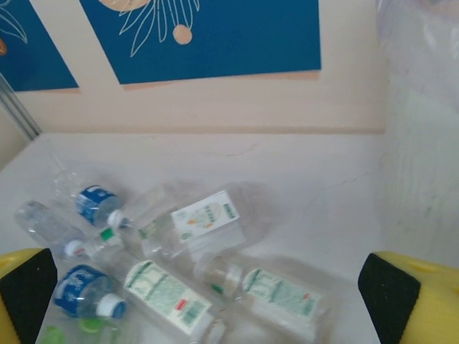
the bottle near 274,298 less than 10 cm from the end effector fingertips
Answer in JSON. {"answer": false}
